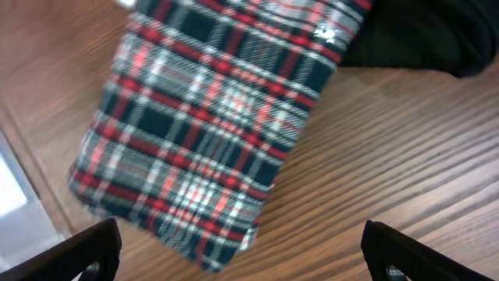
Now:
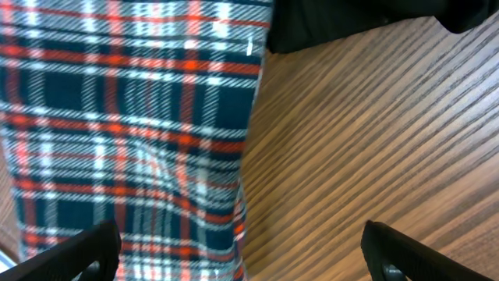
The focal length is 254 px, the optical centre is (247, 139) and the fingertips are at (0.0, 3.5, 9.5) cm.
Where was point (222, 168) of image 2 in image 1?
[299, 114]
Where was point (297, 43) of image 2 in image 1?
[355, 60]
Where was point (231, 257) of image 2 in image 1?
[263, 198]
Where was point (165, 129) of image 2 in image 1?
[262, 76]
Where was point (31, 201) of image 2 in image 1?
[125, 100]
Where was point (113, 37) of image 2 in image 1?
[251, 4]
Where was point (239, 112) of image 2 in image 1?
[321, 81]
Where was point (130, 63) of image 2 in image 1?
[256, 25]
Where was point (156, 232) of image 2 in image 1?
[215, 158]
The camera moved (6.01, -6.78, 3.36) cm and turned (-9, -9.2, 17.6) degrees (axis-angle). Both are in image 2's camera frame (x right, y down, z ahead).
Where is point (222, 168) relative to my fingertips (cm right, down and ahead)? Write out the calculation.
Same point in image 1: (299, 114)
Lens distortion: small
Corrected for the turn = (299, 114) rotated by (9, 9.2, -17.6) degrees = (328, 49)
Shift in y = 49 - 168 = -119 px
Pixels from centre = 49 - 139 = -90 px
Depth = (focal length × move down - pixels from centre × move ahead) / shift = (254 × (-6.78) - (-90) × 3.36) / (-119) = (-1722.12 - (-302.4)) / (-119) = -1419.72 / (-119) = 11.9 cm
Right of the camera = (x - centre x) × depth / focal length = (222 - 247) × 11.9 / 254 = -1.2 cm
Down from the camera = (y - centre y) × depth / focal length = (168 - 139) × 11.9 / 254 = 1.4 cm
From the fingertips = (right, down, depth) - fingertips = (-1.2, 1.4, 11.9) - (0.0, 3.5, 9.5) = (-1.2, -2.1, 2.4) cm
Between the fingers? no
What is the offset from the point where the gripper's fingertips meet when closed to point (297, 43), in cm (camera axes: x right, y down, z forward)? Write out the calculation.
Same point in image 1: (355, 60)
Lens distortion: small
Corrected for the turn = (355, 60) rotated by (9, 9.2, -17.6) degrees = (376, -36)
Shift in x = 376 - 297 = 79 px
Pixels from centre = 376 - 247 = 129 px
Depth = (focal length × move right - pixels from centre × move ahead) / shift = (254 × 6.01 - 129 × 3.36) / 79 = (1526.54 - 433.44) / 79 = 1093.1 / 79 = 13.8 cm
Right of the camera = (x - centre x) × depth / focal length = (297 - 247) × 13.8 / 254 = 2.7 cm
Down from the camera = (y - centre y) × depth / focal length = (43 - 139) × 13.8 / 254 = -5.2 cm
From the fingertips = (right, down, depth) - fingertips = (2.7, -5.2, 13.8) - (0.0, 3.5, 9.5) = (2.7, -8.7, 4.3) cm
Between the fingers? no
